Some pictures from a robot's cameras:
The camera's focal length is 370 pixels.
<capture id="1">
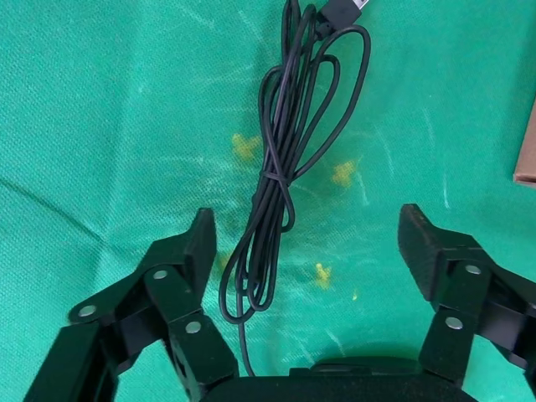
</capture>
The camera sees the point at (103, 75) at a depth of 150 mm.
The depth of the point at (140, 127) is 157 mm.
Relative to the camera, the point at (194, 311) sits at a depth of 93 mm.
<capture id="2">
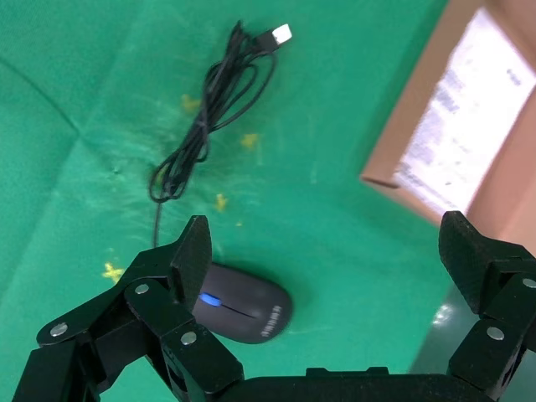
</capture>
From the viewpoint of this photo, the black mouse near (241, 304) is 312 mm away.
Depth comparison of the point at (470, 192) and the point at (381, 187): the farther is the point at (470, 192).
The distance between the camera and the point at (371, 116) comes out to 343 mm.
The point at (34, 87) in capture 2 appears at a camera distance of 242 mm.
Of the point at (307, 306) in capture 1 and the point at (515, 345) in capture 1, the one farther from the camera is the point at (307, 306) in capture 1.
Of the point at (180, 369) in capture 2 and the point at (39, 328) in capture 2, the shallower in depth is the point at (180, 369) in capture 2.
